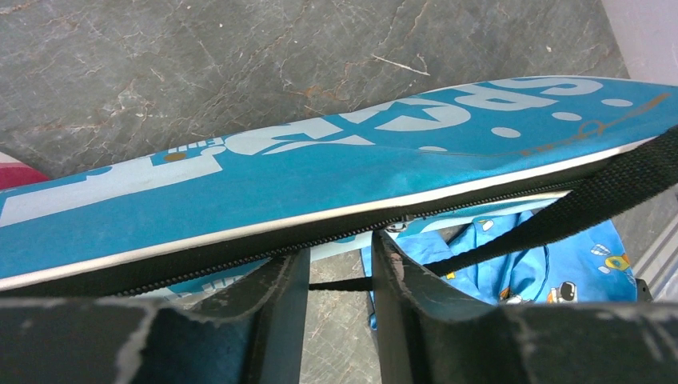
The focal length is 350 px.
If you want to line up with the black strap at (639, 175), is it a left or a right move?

Right

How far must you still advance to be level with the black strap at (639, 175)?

Approximately 0.009 m

